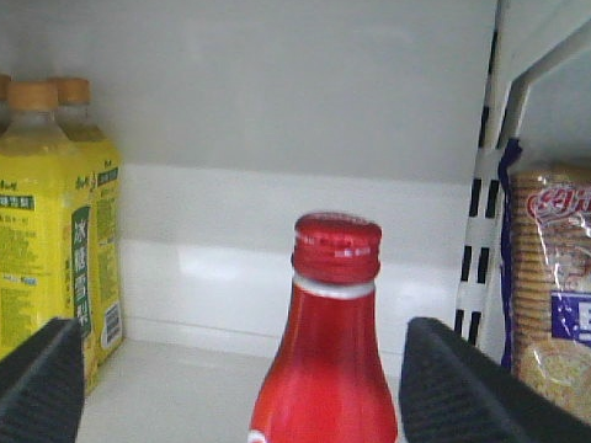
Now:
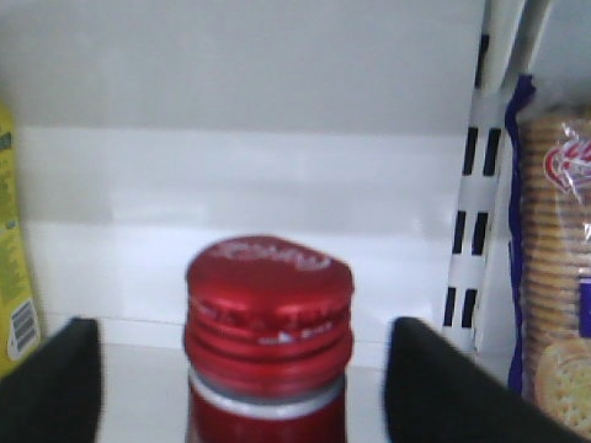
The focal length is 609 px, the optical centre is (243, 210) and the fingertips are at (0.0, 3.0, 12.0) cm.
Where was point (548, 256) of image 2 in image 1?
[530, 276]
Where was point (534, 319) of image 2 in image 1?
[519, 326]
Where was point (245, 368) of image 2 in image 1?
[326, 268]
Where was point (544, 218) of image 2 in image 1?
[527, 247]
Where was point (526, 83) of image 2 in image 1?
[514, 144]
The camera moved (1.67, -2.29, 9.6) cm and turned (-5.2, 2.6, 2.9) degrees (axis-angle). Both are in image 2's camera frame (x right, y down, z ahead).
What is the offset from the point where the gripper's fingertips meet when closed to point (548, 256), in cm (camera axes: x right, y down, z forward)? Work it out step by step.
In image 1: (530, 276)
Lens distortion: small
Without the rotation = (530, 276) rotated by (5.2, -2.6, -2.9) degrees = (497, 206)
Shift in x = 497 - 548 = -51 px
Pixels from centre = 497 - 243 = 254 px
Depth = (focal length * move right - pixels from centre * move ahead) / shift = (609 * 1.67 - 254 * 9.6) / (-51) = (1017.03 - 2438.4) / (-51) = -1421.37 / (-51) = 27.9 cm
Right of the camera = (x - centre x) * depth / focal length = (548 - 243) * 27.9 / 609 = 14.0 cm
Down from the camera = (y - centre y) * depth / focal length = (256 - 210) * 27.9 / 609 = 2.1 cm
From the fingertips = (right, down, depth) - fingertips = (14.0, 2.1, 27.9) - (0.0, 3.0, 12.0) = (14.0, -0.9, 15.9) cm
Would the fingertips close on that exact spot? no
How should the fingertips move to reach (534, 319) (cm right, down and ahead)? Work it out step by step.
In image 1: (519, 326)
Lens distortion: small
Without the rotation = (519, 326) rotated by (5.2, -2.6, -2.9) degrees = (487, 255)
Shift in y = 255 - 319 = -64 px
Pixels from centre = 255 - 210 = 45 px
Depth = (focal length * move down - pixels from centre * move ahead) / shift = (609 * (-2.29) - 45 * 9.6) / (-64) = (-1394.61 - 432) / (-64) = -1826.61 / (-64) = 28.5 cm
Right of the camera = (x - centre x) * depth / focal length = (534 - 243) * 28.5 / 609 = 13.6 cm
Down from the camera = (y - centre y) * depth / focal length = (319 - 210) * 28.5 / 609 = 5.1 cm
From the fingertips = (right, down, depth) - fingertips = (13.6, 5.1, 28.5) - (0.0, 3.0, 12.0) = (13.6, 2.1, 16.5) cm
Would the fingertips close on that exact spot? no
